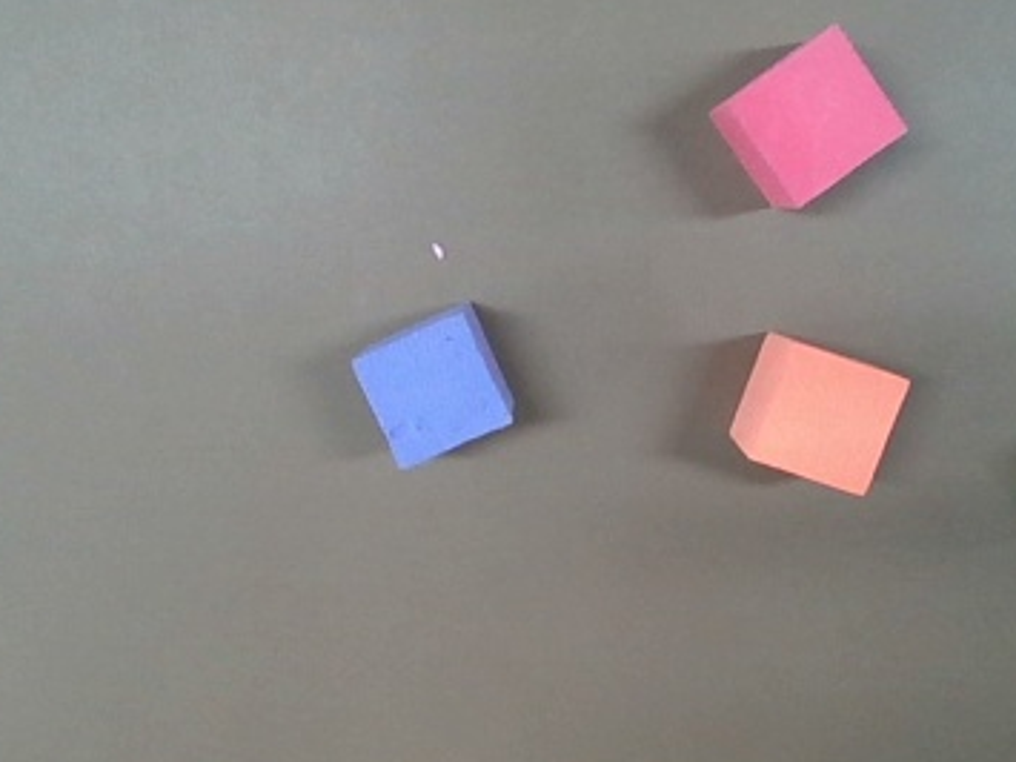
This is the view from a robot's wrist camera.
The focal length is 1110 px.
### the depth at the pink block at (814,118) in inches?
19.9 inches.

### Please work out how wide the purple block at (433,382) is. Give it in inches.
2.5 inches.

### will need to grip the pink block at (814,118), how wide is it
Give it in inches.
2.6 inches.

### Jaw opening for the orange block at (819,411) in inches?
2.7 inches.

